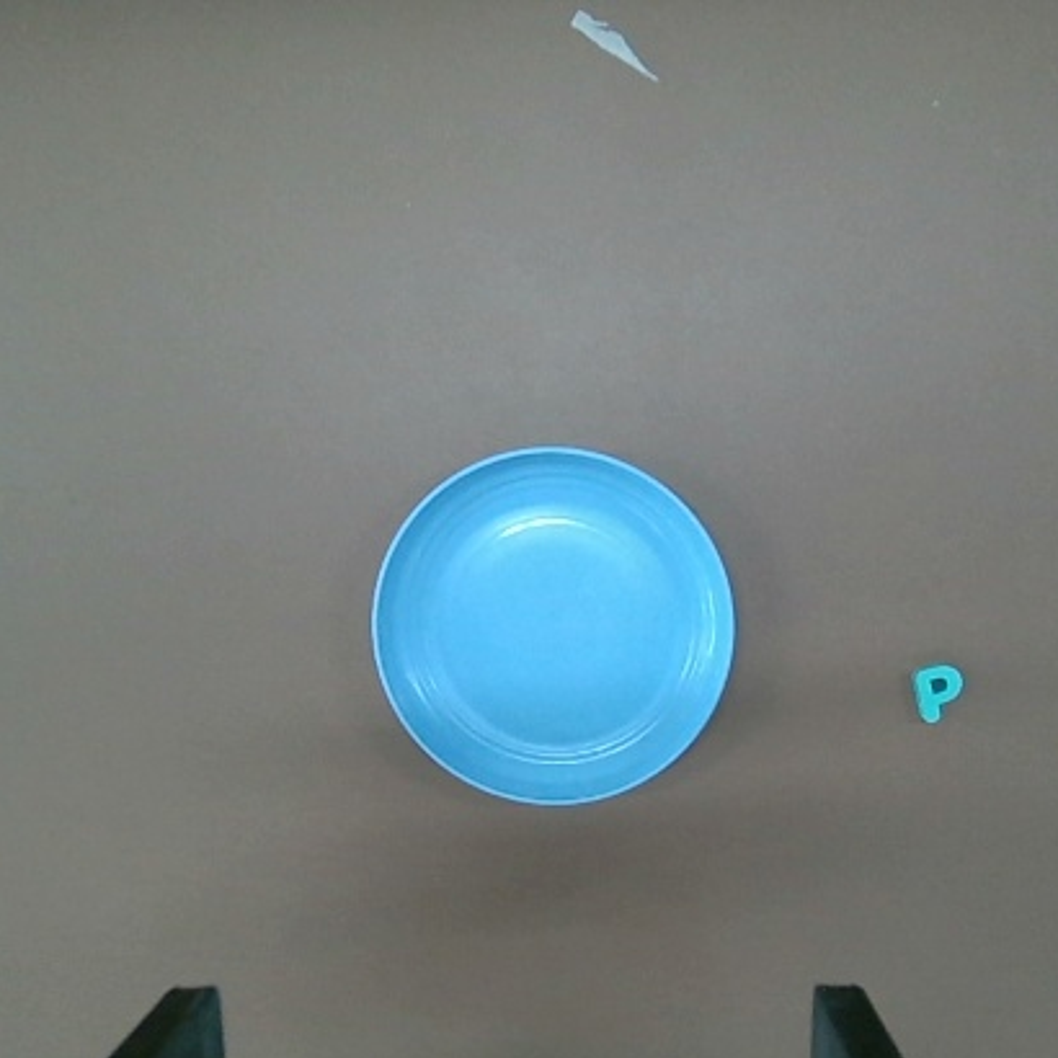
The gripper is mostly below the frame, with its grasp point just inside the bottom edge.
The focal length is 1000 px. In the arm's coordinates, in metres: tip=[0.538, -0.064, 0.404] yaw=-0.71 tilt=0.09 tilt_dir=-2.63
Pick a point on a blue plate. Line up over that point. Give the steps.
Blue plate: at (556, 618)
Going straight down, the gripper lands at: (588, 615)
Gap right in the picture ≈ -0.019 m
Gap up in the picture ≈ -0.001 m
Picture right, in the arm's axes = (cos(yaw), sin(yaw)) = (cos(-0.71), sin(-0.71)) = (0.758, -0.652)
Picture up, in the arm's axes = (-sin(yaw), cos(yaw)) = (0.652, 0.758)
Move = gap right × picture right + gap up × picture up = -0.019 × (0.758, -0.652) + (-0.001) × (0.652, 0.758) = (-0.015, 0.012) m
Target = tip + move = (0.538, -0.064) + (-0.015, 0.012) = (0.523, -0.052) m
Length of the move = √((-0.015)² + 0.012²) = 0.019 m
Lined up before moving (within 0.02 m)? 0.019 < 0.02, so yes
